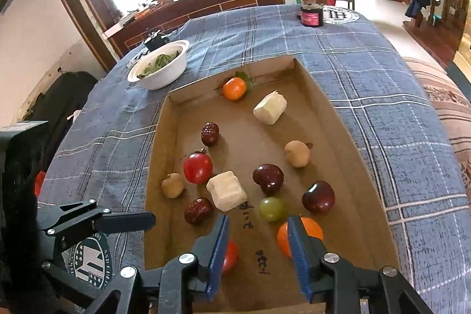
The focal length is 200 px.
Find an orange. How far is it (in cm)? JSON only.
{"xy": [234, 88], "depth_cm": 26.5}
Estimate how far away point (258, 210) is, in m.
0.19
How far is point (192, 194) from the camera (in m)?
0.22
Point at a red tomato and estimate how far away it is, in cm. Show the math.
Position in the image: (197, 166)
Edges: (197, 152), (197, 184)
Size in pixels = 184 - 152 = 32 px
Real size ~ 3.3 cm
Depth = focal length * real size / size in pixels = 200 * 3.3 / 32 = 20.6 cm
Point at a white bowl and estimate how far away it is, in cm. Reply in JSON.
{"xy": [159, 79], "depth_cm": 33.4}
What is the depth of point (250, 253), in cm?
17.4
